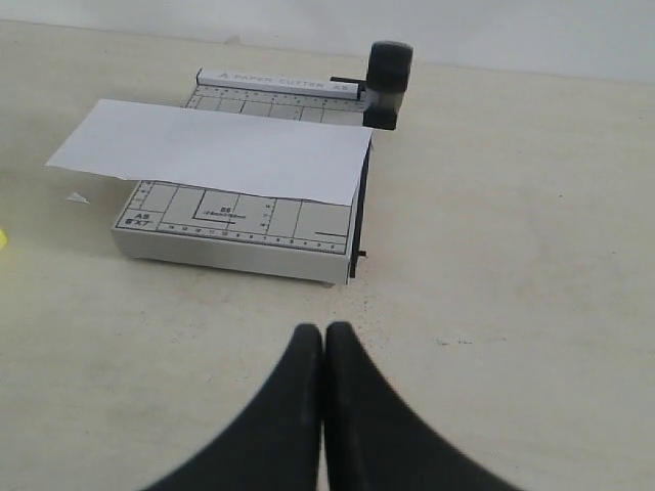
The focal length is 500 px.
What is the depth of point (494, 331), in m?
0.364
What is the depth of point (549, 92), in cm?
58.6
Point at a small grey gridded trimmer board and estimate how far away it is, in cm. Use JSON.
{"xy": [169, 222], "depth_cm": 37.9}
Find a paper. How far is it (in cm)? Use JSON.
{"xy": [271, 158], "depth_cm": 43.2}
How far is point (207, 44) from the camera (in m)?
0.644
